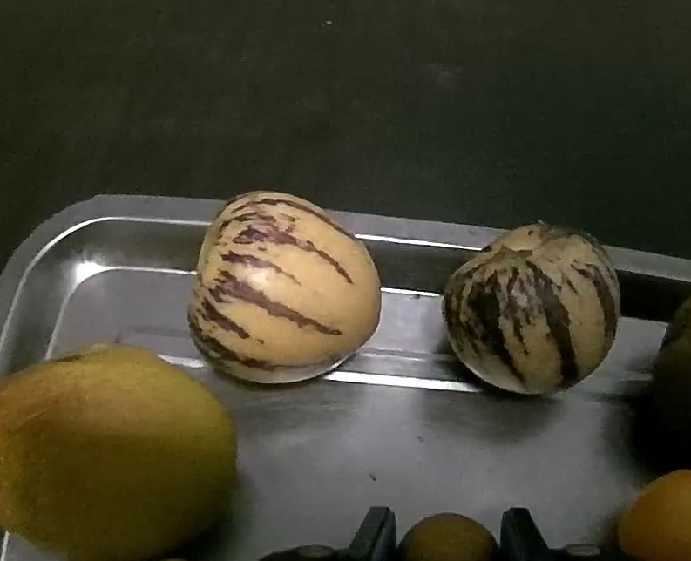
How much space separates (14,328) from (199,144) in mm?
102

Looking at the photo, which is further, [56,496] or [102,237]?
[102,237]

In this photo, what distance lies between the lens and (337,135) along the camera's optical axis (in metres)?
0.25

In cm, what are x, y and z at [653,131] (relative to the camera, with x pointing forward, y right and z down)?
(26.8, 13.8, -7.3)

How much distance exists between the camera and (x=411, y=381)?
0.642ft

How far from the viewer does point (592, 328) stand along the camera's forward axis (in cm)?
15.9

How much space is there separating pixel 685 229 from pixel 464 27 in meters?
0.15

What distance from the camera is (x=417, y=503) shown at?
6.92 inches

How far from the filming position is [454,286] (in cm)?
17.3

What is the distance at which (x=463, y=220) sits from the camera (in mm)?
231

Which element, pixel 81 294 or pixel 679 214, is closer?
pixel 81 294

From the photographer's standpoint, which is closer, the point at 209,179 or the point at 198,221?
the point at 198,221

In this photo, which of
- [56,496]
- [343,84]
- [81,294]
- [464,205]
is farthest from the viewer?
[343,84]

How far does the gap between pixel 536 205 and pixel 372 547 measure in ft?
0.52

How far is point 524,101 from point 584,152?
37 mm

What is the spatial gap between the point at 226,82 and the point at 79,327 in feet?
0.41

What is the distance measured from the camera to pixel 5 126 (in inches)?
10.00

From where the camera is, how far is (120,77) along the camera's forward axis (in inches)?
10.66

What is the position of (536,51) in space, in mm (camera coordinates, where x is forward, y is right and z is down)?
(294, 89, -115)

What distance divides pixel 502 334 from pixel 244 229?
7.0 centimetres

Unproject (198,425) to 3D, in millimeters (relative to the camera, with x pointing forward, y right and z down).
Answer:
(145, -35, 33)

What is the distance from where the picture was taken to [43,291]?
0.20 meters

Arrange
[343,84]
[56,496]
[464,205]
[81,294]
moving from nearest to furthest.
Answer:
[56,496] → [81,294] → [464,205] → [343,84]
